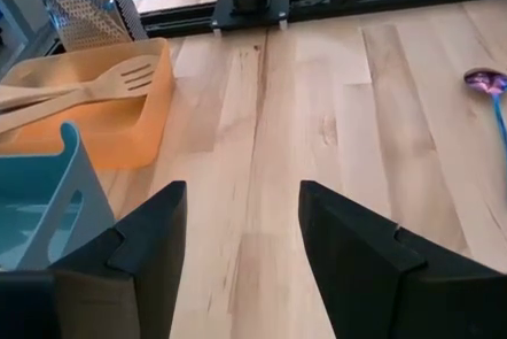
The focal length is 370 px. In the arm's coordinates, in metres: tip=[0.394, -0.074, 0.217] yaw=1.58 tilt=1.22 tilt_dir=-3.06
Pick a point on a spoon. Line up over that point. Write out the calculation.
Spoon: at (504, 126)
Where the gripper would land: below the image
Gap right in the image: about 0.244 m
Gap up in the image: about 0.208 m
Image right, in the arm's axes = (cos(yaw), sin(yaw)) = (cos(1.58), sin(1.58)) = (-0.009, 1.000)
Image up, in the arm's axes = (-sin(yaw), cos(yaw)) = (-1.000, -0.009)
Move = gap right * image right + gap up * image up = 0.244 * (-0.009, 1.000) + 0.208 * (-1.000, -0.009) = (-0.210, 0.242) m
Target = tip + move = (0.394, -0.074) + (-0.210, 0.242) = (0.184, 0.168) m
Length of the move = sqrt((-0.210)^2 + 0.242^2) = 0.320 m
Lined up to begin with (within 0.02 m)? 0.320 >= 0.02, so no
